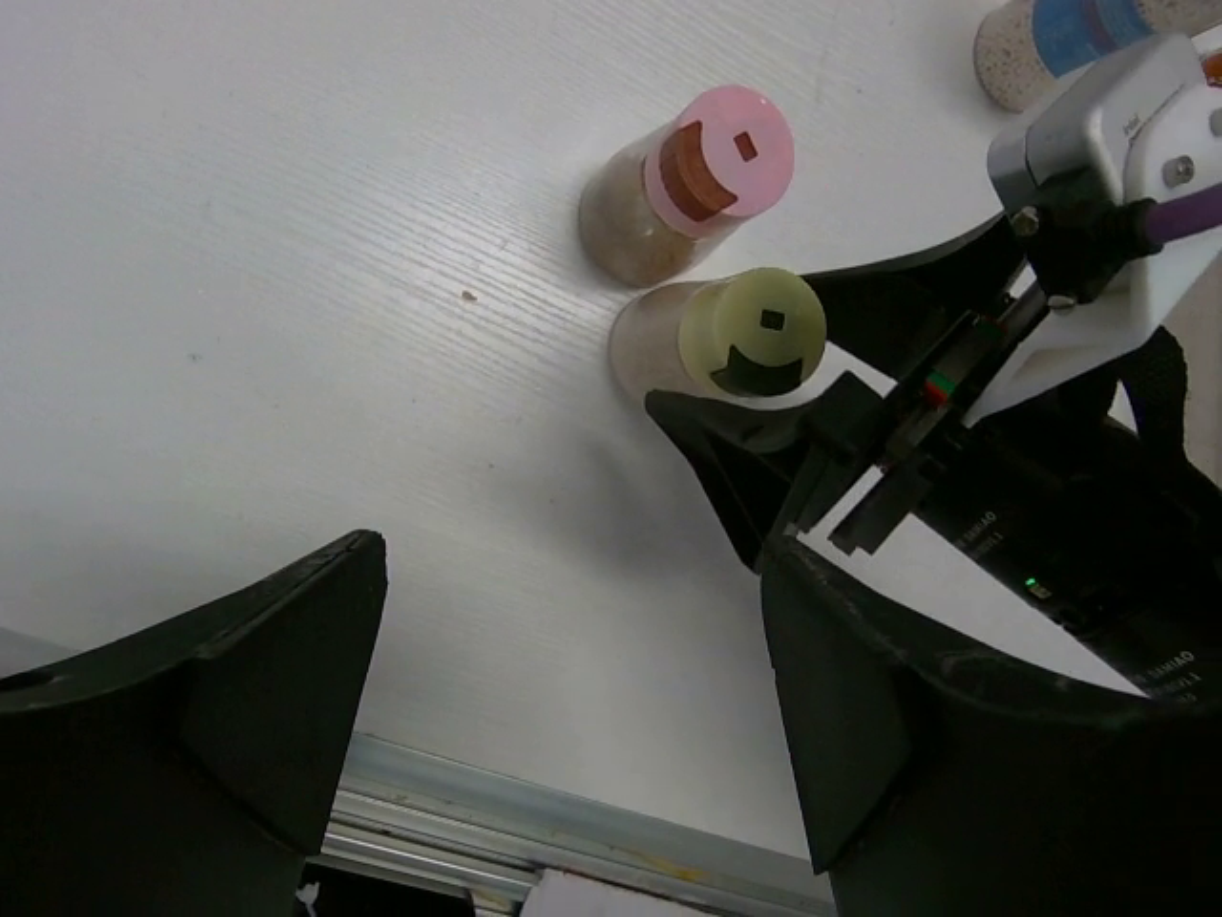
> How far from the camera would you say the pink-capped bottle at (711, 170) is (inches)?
10.4
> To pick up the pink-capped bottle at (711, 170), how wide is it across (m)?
0.048
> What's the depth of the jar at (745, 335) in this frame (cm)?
27.4
